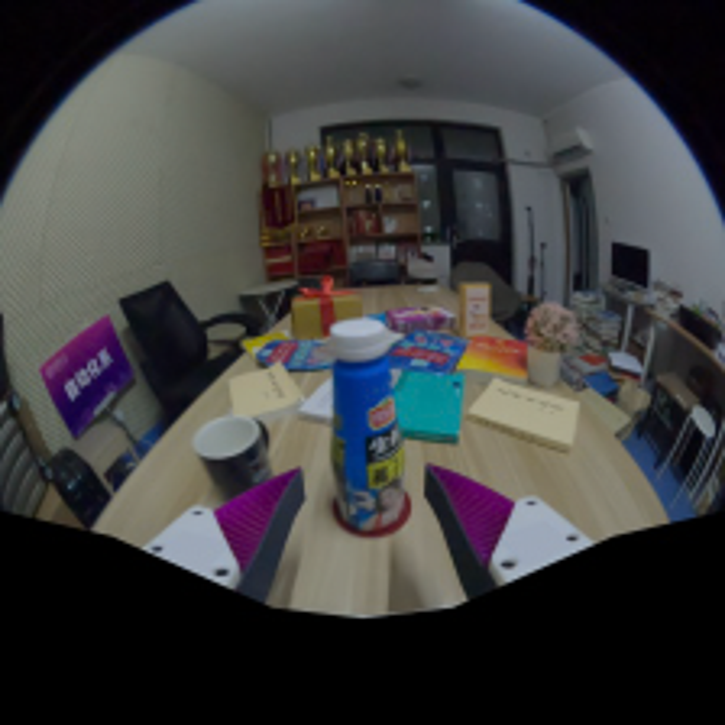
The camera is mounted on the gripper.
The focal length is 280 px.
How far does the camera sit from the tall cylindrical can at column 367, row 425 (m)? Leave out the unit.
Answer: 0.204
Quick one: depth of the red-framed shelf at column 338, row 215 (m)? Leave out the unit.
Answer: 2.981
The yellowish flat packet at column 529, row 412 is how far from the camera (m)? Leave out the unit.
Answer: 0.410
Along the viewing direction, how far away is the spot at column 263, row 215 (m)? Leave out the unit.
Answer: 2.876
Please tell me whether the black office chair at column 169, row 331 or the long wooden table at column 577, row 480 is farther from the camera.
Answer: black office chair
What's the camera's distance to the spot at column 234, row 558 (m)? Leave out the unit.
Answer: 0.067
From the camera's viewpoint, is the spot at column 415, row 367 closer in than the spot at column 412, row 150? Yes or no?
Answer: Yes.
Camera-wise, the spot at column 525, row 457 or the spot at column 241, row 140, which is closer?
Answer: spot at column 525, row 457
